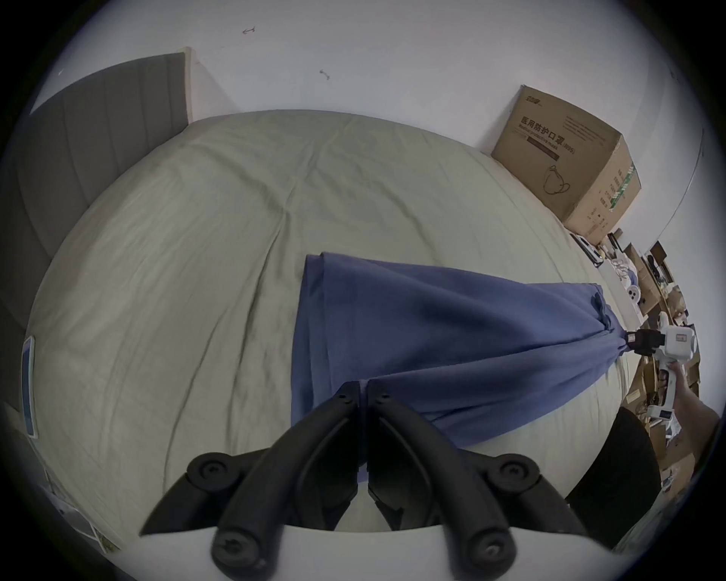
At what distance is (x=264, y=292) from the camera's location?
0.533 ft

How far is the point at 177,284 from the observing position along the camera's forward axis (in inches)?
5.75

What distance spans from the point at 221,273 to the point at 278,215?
0.094 m

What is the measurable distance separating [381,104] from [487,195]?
2.235 feet

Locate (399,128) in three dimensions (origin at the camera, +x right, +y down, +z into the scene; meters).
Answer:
(0.139, -0.625, 0.659)

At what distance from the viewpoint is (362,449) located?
0.084 metres

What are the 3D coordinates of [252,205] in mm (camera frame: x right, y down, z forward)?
(-132, -102, 221)

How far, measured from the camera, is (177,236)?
17.5 cm

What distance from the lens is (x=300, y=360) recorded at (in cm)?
13.6

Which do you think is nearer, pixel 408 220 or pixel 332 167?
pixel 408 220

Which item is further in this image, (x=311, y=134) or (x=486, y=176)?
(x=486, y=176)

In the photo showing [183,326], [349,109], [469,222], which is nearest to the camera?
[183,326]

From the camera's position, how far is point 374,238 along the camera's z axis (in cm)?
22.5

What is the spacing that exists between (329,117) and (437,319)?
0.788 meters

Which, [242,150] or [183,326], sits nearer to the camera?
[183,326]

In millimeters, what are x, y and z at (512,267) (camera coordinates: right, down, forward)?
(215, -34, 261)

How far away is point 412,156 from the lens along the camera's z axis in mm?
437

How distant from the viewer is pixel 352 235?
22.1cm

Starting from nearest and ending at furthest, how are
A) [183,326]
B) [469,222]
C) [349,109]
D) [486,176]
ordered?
[183,326] < [469,222] < [486,176] < [349,109]

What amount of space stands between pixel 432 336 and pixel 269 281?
13.9 cm

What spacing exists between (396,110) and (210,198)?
2.979 feet

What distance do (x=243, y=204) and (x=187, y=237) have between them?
0.256 feet

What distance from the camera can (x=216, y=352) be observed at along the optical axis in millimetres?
126
